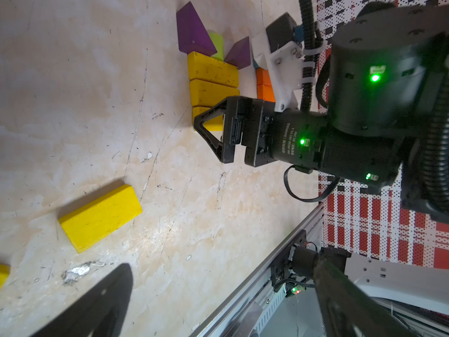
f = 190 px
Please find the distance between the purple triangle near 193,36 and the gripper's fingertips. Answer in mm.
233mm
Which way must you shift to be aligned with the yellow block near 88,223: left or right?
left
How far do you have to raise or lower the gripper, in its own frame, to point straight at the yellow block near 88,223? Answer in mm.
27mm down
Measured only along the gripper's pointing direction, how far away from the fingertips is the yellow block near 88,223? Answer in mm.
63mm
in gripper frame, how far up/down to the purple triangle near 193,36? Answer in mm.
115mm up
